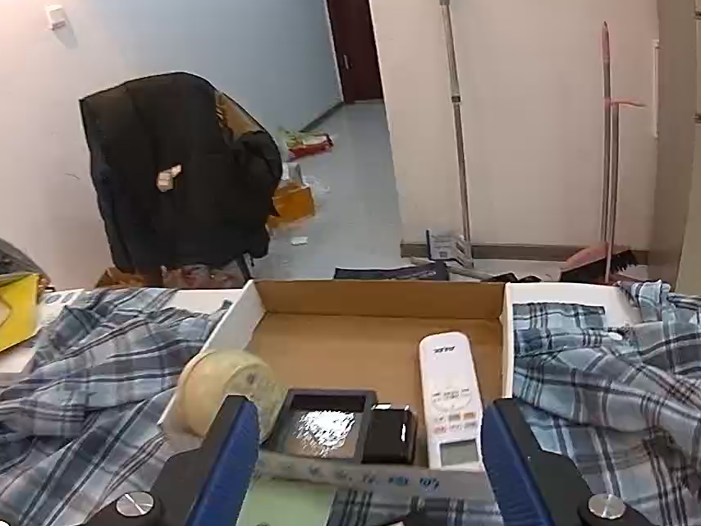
With x counting up from the image's left edge, would assigning the cream jar near x=232, y=382's x to the small black block near x=394, y=433 by mistake give an x that is too small or too large? -> too small
Which direction, right or left from the camera's perspective, does the green card near x=286, y=522 travel if someone pushes it directly toward the white remote near x=450, y=391? -> right
